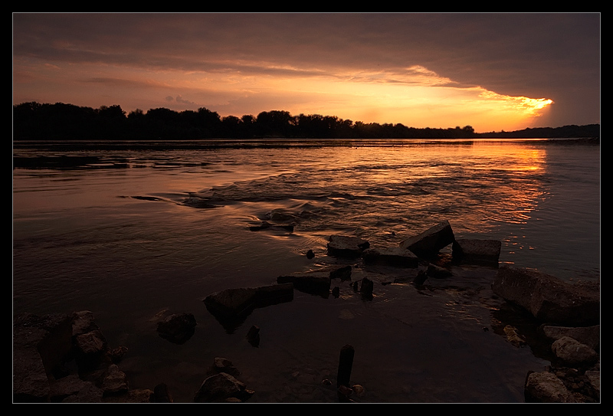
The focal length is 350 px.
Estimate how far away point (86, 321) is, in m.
3.64
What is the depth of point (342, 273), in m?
5.35
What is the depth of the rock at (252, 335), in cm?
369.5
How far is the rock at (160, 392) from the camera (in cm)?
280.5
